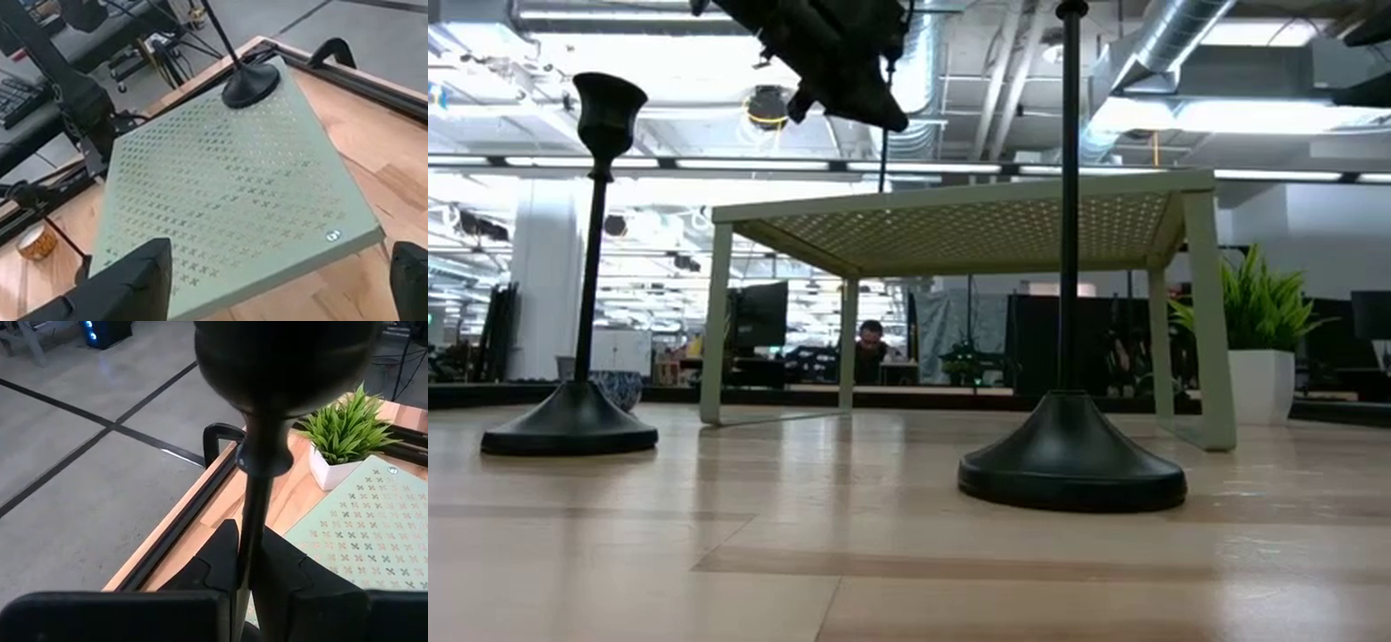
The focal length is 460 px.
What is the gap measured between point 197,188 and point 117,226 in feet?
0.274

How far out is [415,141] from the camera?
0.554m

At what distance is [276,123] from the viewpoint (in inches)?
17.10

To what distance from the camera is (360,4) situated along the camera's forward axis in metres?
3.258

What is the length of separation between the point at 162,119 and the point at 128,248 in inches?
8.63

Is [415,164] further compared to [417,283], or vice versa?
[415,164]

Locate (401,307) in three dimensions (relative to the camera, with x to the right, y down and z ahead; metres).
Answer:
(0.041, 0.032, 0.096)

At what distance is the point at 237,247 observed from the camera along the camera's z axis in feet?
1.085

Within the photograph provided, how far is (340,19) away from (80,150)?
2.677 metres

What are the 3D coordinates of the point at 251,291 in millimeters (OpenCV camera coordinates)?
(25, 87, 300)

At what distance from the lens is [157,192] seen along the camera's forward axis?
0.445m

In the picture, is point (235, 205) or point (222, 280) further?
point (235, 205)

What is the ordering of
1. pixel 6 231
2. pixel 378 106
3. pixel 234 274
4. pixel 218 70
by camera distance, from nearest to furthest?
1. pixel 234 274
2. pixel 378 106
3. pixel 6 231
4. pixel 218 70

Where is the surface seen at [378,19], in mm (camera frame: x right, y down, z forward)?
(1063, -906, 2945)

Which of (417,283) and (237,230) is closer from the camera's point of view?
(417,283)

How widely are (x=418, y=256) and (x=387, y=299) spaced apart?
35.3cm

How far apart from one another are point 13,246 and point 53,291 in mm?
225

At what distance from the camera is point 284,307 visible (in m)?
0.456

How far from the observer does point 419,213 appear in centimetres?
46.8

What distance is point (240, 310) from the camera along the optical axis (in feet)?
1.582

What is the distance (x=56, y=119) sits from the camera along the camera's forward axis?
117.5 centimetres

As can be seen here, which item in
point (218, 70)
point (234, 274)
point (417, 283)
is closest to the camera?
point (417, 283)

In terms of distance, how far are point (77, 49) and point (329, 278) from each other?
0.966m
